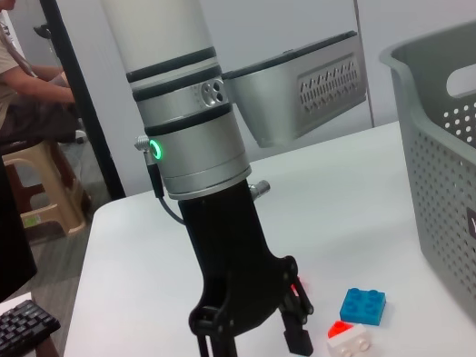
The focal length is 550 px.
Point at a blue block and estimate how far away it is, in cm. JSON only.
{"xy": [363, 306], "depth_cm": 45.5}
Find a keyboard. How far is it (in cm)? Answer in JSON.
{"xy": [14, 333], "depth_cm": 85.2}
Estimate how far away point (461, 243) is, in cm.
39.0
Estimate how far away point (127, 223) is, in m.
0.716
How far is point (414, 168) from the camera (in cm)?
43.8
